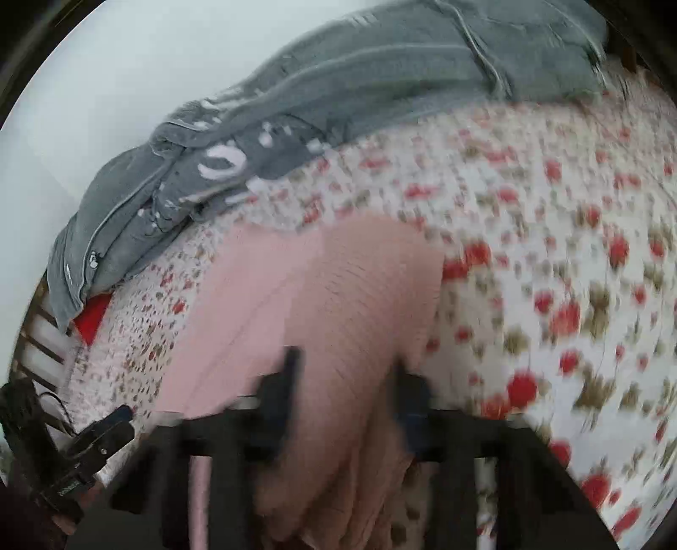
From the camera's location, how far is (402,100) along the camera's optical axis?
30.4cm

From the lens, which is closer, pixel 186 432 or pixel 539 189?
pixel 186 432

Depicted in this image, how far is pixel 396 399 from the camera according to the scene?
0.086 meters

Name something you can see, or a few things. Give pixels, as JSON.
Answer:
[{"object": "knit", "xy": [330, 295]}]

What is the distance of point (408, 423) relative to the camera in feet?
0.243

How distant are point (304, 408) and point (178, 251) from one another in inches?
21.07

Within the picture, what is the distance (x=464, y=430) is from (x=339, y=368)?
52 mm

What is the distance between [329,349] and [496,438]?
2.73 inches

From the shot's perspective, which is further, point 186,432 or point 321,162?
point 321,162

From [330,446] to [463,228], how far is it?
0.547 feet

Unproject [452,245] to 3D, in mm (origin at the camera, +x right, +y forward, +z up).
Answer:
(76, 171, 30)

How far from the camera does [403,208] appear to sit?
0.722 ft

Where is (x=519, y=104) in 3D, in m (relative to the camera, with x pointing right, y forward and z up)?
(0.255, 0.240, 0.266)

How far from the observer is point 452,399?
0.113m

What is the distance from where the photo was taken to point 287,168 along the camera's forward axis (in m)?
0.382

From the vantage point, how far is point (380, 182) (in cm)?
26.2

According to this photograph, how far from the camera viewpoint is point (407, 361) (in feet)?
0.355
